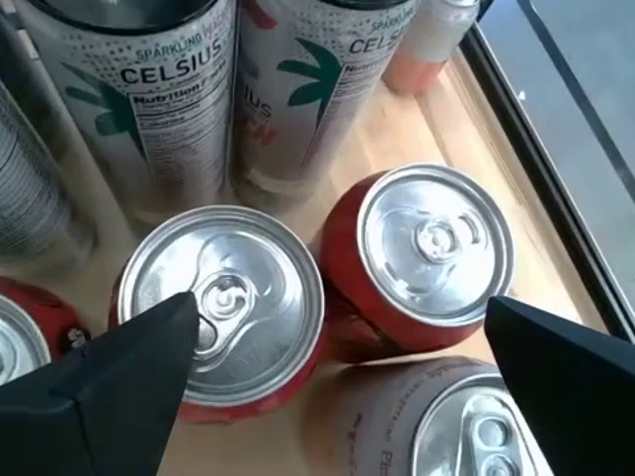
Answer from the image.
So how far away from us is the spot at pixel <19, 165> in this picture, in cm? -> 13.7 centimetres or so.
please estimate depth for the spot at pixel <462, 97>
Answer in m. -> 0.516 metres.
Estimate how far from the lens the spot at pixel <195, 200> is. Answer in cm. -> 19.4 centimetres or so.
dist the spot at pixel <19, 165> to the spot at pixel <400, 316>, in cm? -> The distance is about 13.1 centimetres.
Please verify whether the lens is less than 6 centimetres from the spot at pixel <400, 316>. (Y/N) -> N
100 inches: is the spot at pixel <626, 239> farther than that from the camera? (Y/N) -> N
